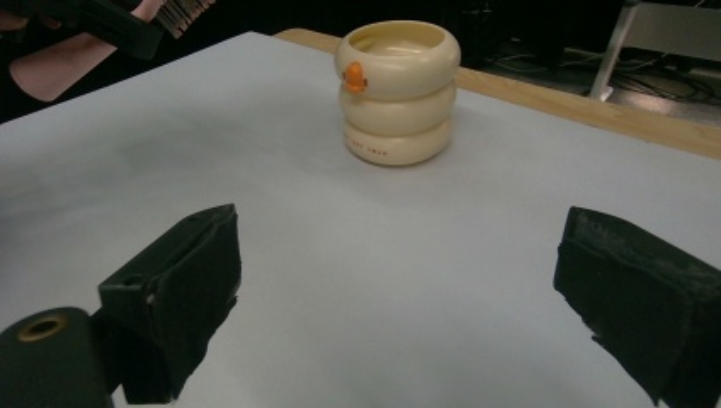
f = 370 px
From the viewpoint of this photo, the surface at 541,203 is 28.5 centimetres away.
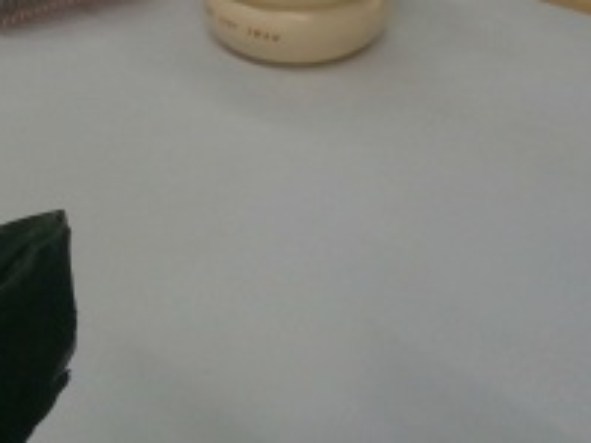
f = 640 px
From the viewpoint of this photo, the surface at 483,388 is 19.7 centimetres away.
